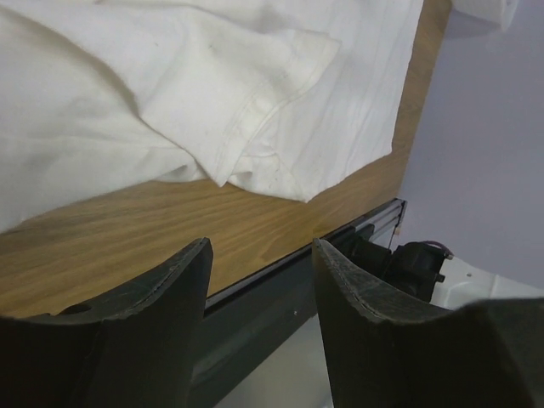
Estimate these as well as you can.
Depth to pixel column 458, row 215, please.
76.5 centimeters
Tell which is farther away: pixel column 329, row 96 or pixel column 303, row 350.
pixel column 303, row 350
From the camera's point of view, which is nearer: pixel column 288, row 218 or pixel column 477, row 36?
pixel column 288, row 218
Is pixel column 145, row 155 more in the foreground than pixel column 348, row 144?
yep
